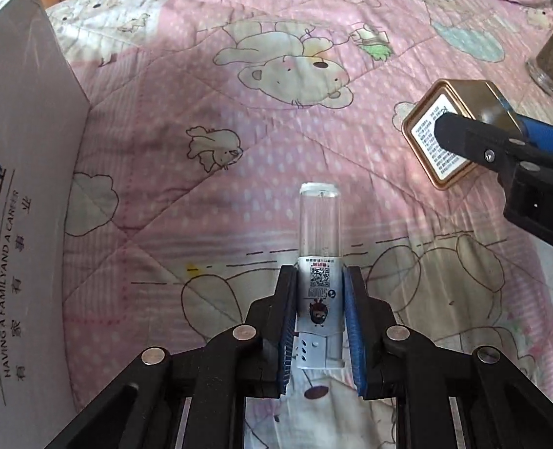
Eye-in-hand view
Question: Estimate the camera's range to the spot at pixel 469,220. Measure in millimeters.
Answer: 168 mm.

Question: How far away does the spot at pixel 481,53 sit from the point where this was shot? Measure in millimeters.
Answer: 241 mm.

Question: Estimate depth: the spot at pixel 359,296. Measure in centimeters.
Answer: 9.9 cm.

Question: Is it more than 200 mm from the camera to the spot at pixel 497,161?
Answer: No.

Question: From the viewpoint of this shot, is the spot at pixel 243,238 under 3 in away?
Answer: No.

